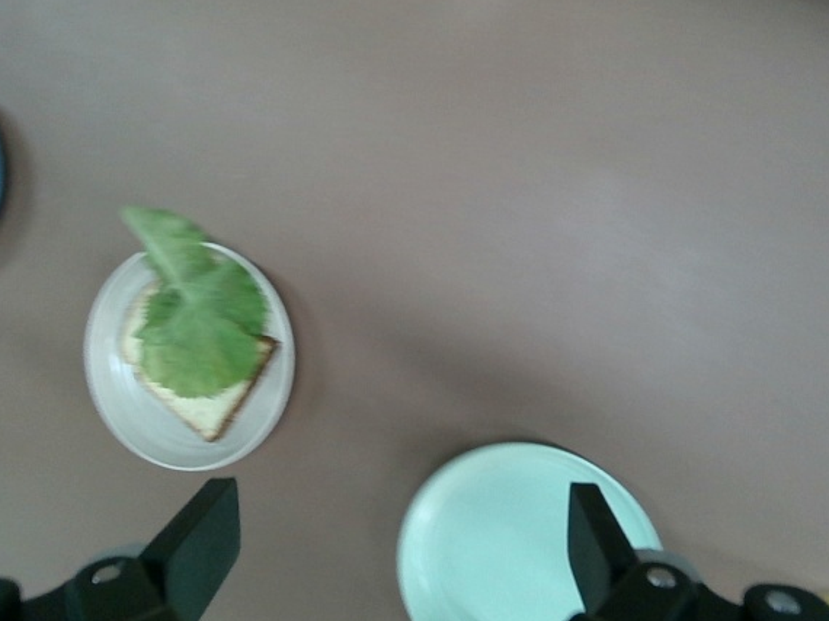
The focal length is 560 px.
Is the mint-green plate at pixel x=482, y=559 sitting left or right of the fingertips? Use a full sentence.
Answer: To bring the tool in line with the mint-green plate at pixel x=482, y=559, nudge it right.
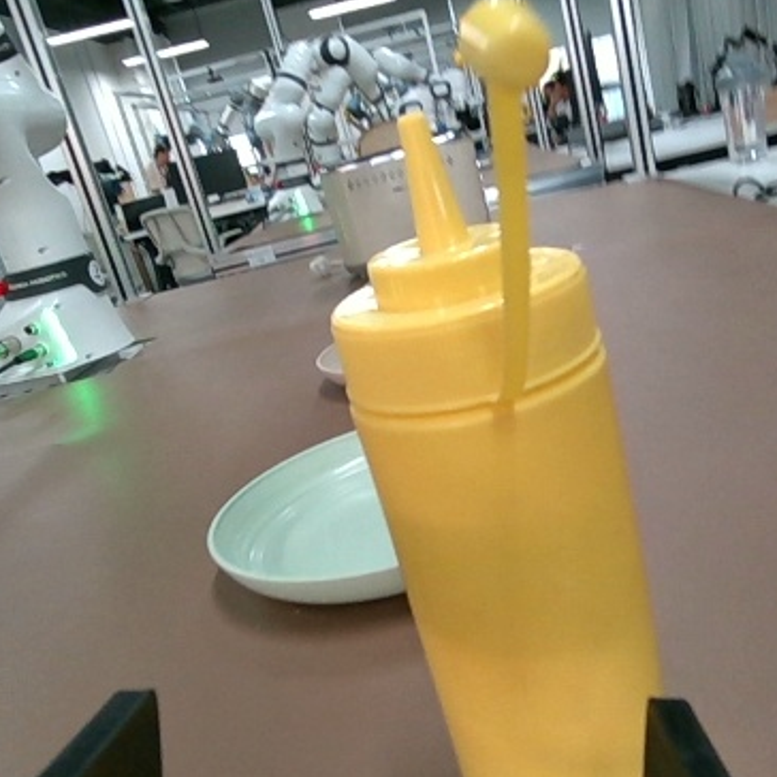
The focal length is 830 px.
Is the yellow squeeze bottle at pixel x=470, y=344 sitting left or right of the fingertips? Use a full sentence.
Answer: To bring the tool in line with the yellow squeeze bottle at pixel x=470, y=344, nudge it right.
